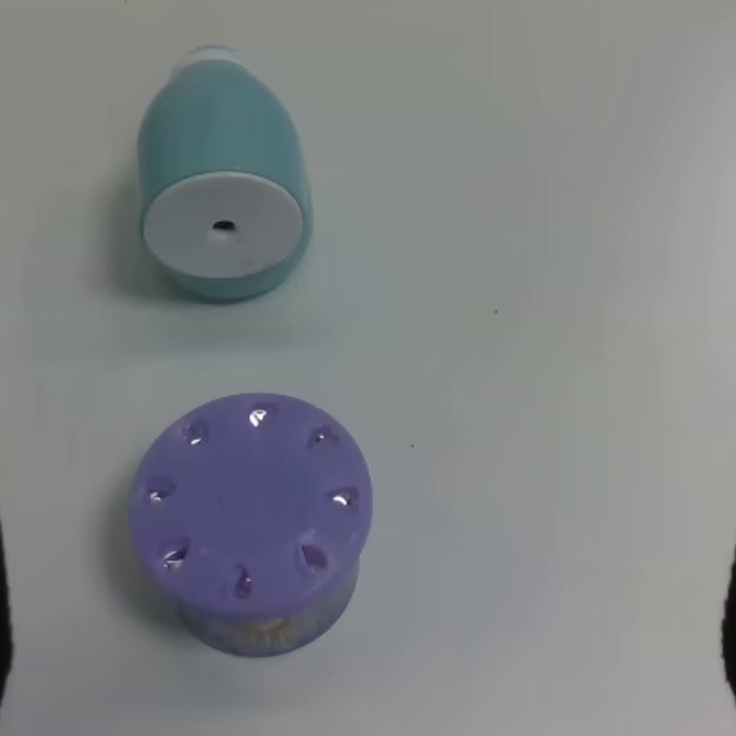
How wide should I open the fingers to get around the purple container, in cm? Approximately 7 cm.
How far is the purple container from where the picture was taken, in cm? Approximately 35 cm.
